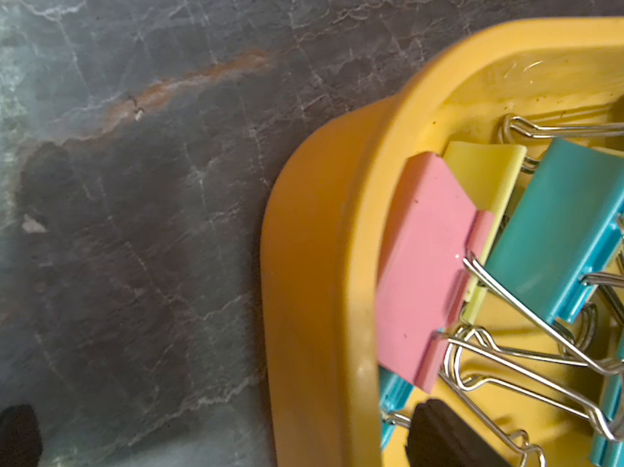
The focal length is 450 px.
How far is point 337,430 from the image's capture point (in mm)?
86

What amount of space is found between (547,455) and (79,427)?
0.599ft

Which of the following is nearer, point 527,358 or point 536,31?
point 536,31

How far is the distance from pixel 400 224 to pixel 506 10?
0.115 metres

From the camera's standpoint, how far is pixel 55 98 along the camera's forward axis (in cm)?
10.7

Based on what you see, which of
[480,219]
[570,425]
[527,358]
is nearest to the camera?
[480,219]

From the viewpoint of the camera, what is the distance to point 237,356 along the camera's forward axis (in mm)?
142

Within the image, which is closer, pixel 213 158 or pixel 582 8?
pixel 213 158

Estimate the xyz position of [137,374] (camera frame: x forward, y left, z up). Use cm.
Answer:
(12.7, 5.1, -3.7)

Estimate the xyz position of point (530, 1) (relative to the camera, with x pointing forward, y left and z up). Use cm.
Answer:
(19.2, -8.7, 9.0)

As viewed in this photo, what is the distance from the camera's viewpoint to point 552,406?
213 mm

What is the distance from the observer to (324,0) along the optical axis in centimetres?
14.5

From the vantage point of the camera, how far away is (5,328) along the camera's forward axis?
0.355ft

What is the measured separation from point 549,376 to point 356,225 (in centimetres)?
16.2

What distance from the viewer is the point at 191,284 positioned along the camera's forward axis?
13.2 cm

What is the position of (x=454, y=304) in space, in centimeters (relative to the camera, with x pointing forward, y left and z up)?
(13.9, -3.8, -1.7)

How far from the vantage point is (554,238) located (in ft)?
0.519

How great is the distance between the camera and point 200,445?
0.139 m

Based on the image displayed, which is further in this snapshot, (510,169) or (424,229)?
(510,169)

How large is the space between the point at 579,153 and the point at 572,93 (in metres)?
0.042

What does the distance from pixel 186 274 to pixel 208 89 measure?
0.053m

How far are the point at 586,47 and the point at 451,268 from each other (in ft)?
0.198

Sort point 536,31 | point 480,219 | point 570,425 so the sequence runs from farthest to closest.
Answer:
1. point 570,425
2. point 480,219
3. point 536,31
